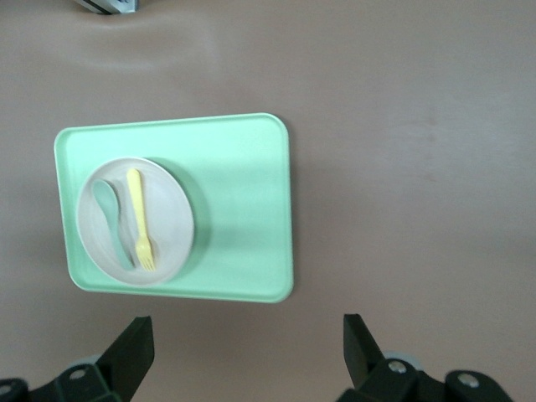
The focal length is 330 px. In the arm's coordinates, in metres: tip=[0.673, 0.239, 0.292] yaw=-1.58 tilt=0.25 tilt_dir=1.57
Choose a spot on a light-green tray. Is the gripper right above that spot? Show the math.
Light-green tray: pixel (228, 161)
Going straight down, the gripper lands at: (313, 220)
Gap right in the picture: about -0.121 m
Gap up in the picture: about 0.083 m
Picture right, in the arm's axes = (cos(yaw), sin(yaw)) = (cos(-1.58), sin(-1.58)) = (-0.009, -1.000)
Picture up, in the arm's axes = (-sin(yaw), cos(yaw)) = (1.000, -0.009)
Move = gap right * picture right + gap up * picture up = -0.121 * (-0.009, -1.000) + 0.083 * (1.000, -0.009) = (0.084, 0.120) m
Target = tip + move = (0.673, 0.239) + (0.084, 0.120) = (0.757, 0.359) m
Length of the move = sqrt(0.084^2 + 0.120^2) = 0.146 m
Lined up (within 0.02 m)? 0.146 >= 0.02, so no
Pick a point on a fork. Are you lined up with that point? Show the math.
Fork: pixel (144, 251)
Going straight down, the gripper lands at: (313, 220)
Gap right in the picture: about -0.255 m
Gap up in the picture: about -0.052 m
Picture right, in the arm's axes = (cos(yaw), sin(yaw)) = (cos(-1.58), sin(-1.58)) = (-0.009, -1.000)
Picture up, in the arm's axes = (-sin(yaw), cos(yaw)) = (1.000, -0.009)
Move = gap right * picture right + gap up * picture up = -0.255 * (-0.009, -1.000) + (-0.052) * (1.000, -0.009) = (-0.050, 0.255) m
Target = tip + move = (0.673, 0.239) + (-0.050, 0.255) = (0.623, 0.494) m
Length of the move = sqrt((-0.050)^2 + 0.255^2) = 0.260 m
Lined up (within 0.02 m)? 0.260 >= 0.02, so no
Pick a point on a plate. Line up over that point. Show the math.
Plate: pixel (168, 209)
Going straight down, the gripper lands at: (313, 220)
Gap right in the picture: about -0.216 m
Gap up in the picture: about 0.011 m
Picture right, in the arm's axes = (cos(yaw), sin(yaw)) = (cos(-1.58), sin(-1.58)) = (-0.009, -1.000)
Picture up, in the arm's axes = (-sin(yaw), cos(yaw)) = (1.000, -0.009)
Move = gap right * picture right + gap up * picture up = -0.216 * (-0.009, -1.000) + 0.011 * (1.000, -0.009) = (0.013, 0.216) m
Target = tip + move = (0.673, 0.239) + (0.013, 0.216) = (0.686, 0.455) m
Length of the move = sqrt(0.013^2 + 0.216^2) = 0.216 m
Lined up before moving (within 0.02 m)? 0.216 >= 0.02, so no
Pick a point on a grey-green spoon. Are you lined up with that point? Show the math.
Grey-green spoon: pixel (105, 196)
Going straight down, the gripper lands at: (313, 220)
Gap right in the picture: about -0.311 m
Gap up in the picture: about 0.032 m
Picture right, in the arm's axes = (cos(yaw), sin(yaw)) = (cos(-1.58), sin(-1.58)) = (-0.009, -1.000)
Picture up, in the arm's axes = (-sin(yaw), cos(yaw)) = (1.000, -0.009)
Move = gap right * picture right + gap up * picture up = -0.311 * (-0.009, -1.000) + 0.032 * (1.000, -0.009) = (0.035, 0.311) m
Target = tip + move = (0.673, 0.239) + (0.035, 0.311) = (0.708, 0.550) m
Length of the move = sqrt(0.035^2 + 0.311^2) = 0.313 m
Lined up (within 0.02 m)? 0.313 >= 0.02, so no
